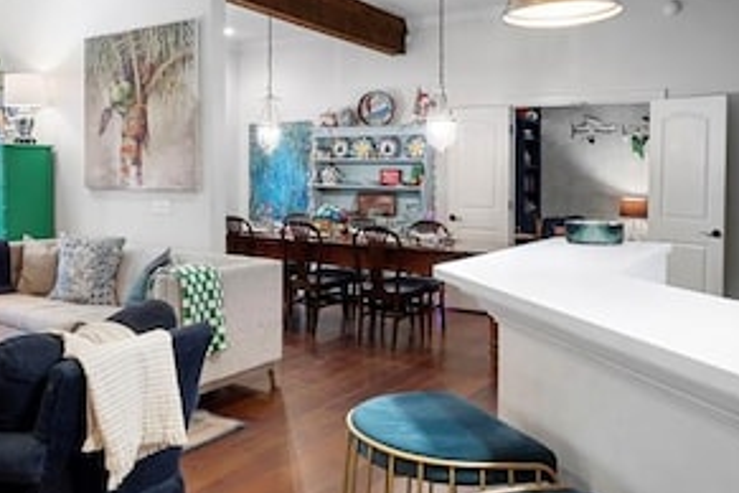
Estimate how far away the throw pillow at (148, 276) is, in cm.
426.6
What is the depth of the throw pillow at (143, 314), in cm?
264.1
